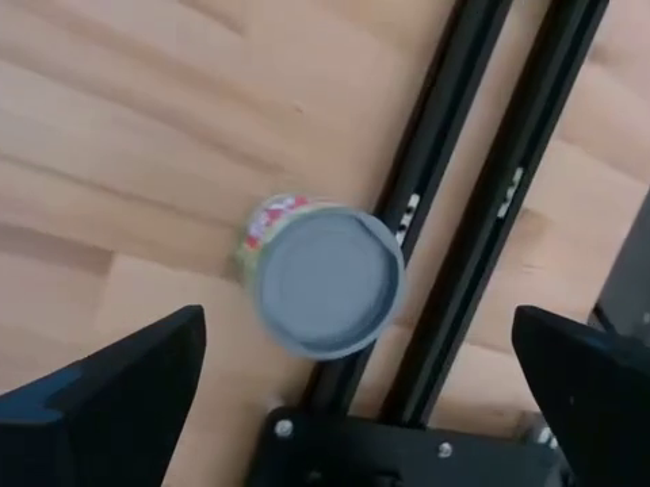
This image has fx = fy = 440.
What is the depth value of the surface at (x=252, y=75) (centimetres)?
Maybe 21 centimetres.
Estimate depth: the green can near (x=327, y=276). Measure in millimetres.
The camera is 193 millimetres from the green can near (x=327, y=276).
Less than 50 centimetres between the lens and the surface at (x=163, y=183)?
yes
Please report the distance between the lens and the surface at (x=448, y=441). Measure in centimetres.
Depth: 27 centimetres.
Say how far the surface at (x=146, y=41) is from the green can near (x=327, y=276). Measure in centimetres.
Close to 13 centimetres.
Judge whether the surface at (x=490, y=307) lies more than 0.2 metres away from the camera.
yes
